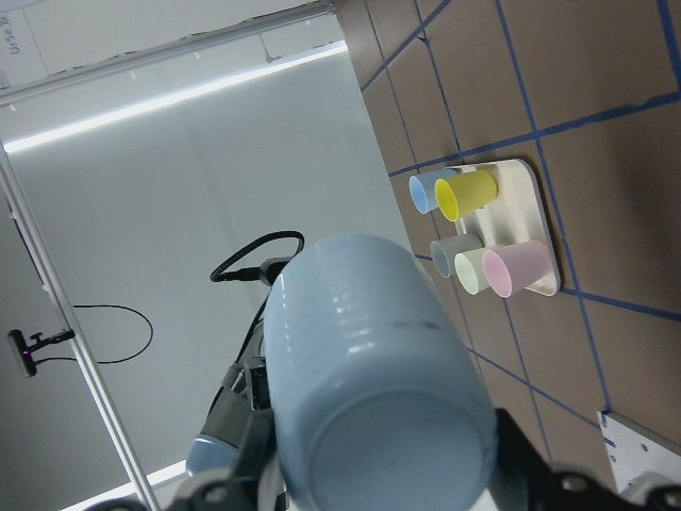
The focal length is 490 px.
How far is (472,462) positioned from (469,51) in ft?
2.50

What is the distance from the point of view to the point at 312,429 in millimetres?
122

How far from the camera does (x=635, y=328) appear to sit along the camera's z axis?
2.074 feet

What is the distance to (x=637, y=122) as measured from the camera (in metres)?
0.52

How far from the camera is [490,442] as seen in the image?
0.13 meters

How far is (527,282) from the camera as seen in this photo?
74.7 cm

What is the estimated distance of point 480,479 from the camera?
131 mm

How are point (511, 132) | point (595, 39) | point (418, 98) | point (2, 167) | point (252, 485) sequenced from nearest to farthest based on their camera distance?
1. point (252, 485)
2. point (595, 39)
3. point (511, 132)
4. point (418, 98)
5. point (2, 167)

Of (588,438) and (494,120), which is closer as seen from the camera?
(494,120)

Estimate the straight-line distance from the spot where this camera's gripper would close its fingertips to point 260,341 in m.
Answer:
0.34

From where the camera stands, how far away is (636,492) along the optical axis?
670mm

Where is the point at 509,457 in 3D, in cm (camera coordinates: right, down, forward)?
(4.3, 5.2, 12.8)

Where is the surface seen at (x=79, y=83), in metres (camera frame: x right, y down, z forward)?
(-0.681, -0.445, 1.275)

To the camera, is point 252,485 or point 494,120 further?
point 494,120

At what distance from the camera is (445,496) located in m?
0.13

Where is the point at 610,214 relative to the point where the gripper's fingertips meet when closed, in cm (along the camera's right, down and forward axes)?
(31.5, -10.8, 44.4)

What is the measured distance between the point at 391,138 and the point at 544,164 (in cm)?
61.6

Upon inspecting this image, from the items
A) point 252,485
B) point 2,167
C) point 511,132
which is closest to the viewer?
point 252,485

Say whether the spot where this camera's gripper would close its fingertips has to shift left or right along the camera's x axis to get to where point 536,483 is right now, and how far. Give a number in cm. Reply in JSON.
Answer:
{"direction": "right", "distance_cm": 3.3}

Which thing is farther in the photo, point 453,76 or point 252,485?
point 453,76

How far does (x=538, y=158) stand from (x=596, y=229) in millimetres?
132

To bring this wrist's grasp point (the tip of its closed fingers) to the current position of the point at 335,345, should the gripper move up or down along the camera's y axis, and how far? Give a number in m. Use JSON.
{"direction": "up", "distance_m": 0.034}

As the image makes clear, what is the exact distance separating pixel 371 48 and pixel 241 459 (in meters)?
1.18

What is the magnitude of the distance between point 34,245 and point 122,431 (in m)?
0.53

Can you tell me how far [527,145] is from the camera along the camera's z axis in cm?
71.7

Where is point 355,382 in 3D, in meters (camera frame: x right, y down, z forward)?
(0.003, 0.031, 0.120)

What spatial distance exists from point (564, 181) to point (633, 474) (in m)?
0.45
